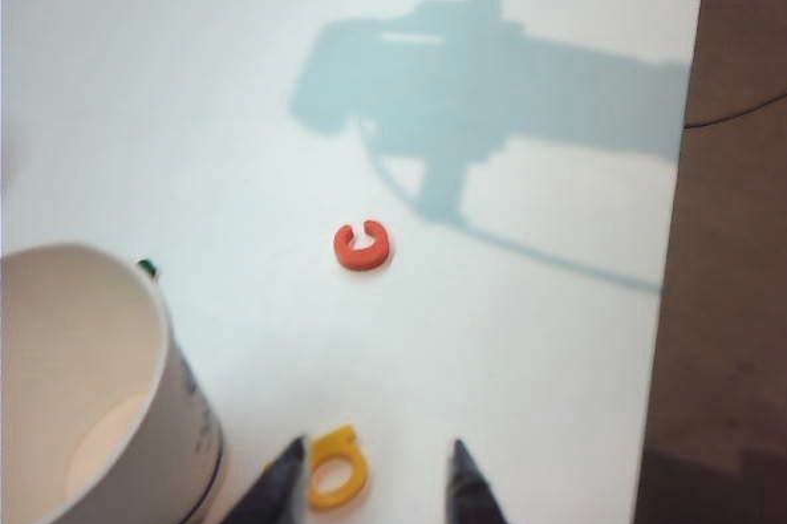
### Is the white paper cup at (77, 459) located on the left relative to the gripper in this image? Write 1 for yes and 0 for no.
1

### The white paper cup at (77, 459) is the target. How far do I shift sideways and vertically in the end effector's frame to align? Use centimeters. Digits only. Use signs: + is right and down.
-11.4, 9.1

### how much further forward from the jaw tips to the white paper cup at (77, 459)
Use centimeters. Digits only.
7.5

